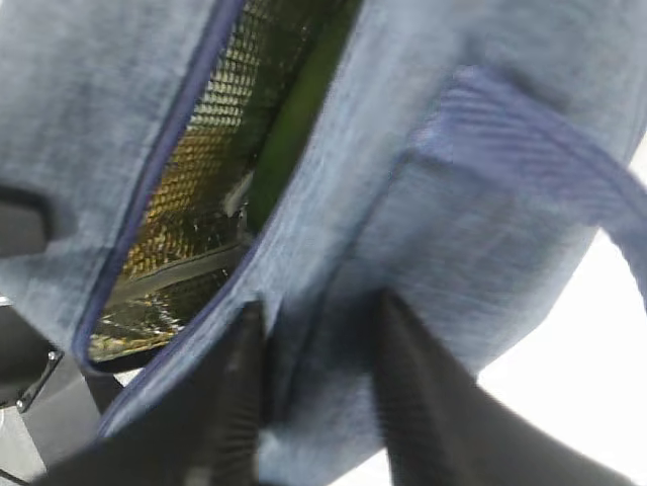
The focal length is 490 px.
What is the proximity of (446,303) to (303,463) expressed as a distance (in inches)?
1.92

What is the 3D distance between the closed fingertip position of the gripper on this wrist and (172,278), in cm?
14.3

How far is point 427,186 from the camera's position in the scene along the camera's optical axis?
102 millimetres

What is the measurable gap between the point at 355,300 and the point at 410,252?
16 mm

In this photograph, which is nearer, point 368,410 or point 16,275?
point 368,410

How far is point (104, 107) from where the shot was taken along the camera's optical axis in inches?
5.29

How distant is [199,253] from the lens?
257 mm

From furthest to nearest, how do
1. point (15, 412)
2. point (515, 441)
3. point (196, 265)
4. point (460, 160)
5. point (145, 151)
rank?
1. point (15, 412)
2. point (196, 265)
3. point (145, 151)
4. point (460, 160)
5. point (515, 441)

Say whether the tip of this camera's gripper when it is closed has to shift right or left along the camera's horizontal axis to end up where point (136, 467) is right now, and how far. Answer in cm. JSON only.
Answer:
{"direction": "left", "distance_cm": 2.1}

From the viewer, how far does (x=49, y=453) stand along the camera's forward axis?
0.484m

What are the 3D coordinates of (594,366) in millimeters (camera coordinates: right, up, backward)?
(120, -63, -223)

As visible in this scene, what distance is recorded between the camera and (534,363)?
23.8 centimetres

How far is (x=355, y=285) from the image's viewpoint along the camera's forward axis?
105 millimetres

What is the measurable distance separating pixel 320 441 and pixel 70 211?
0.355ft

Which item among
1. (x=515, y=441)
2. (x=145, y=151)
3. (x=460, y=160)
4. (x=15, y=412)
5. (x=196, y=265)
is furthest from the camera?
(x=15, y=412)

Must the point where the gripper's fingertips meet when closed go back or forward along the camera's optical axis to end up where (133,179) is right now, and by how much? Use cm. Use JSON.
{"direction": "forward", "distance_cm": 3.4}

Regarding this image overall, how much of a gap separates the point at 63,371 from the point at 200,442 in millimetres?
438

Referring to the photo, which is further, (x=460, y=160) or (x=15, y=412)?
(x=15, y=412)

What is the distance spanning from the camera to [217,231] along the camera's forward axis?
0.880 ft

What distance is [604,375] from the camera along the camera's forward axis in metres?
0.221

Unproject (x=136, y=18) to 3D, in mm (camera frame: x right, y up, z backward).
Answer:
(-44, 48, -116)

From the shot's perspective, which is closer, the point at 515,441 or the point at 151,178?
the point at 515,441

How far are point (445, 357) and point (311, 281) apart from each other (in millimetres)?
30

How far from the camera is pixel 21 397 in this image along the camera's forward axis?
452 mm

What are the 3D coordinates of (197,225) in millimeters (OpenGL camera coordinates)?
(-66, 0, -257)

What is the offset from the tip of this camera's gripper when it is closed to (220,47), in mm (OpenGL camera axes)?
(-24, 69, 0)

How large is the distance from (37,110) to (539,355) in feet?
0.740
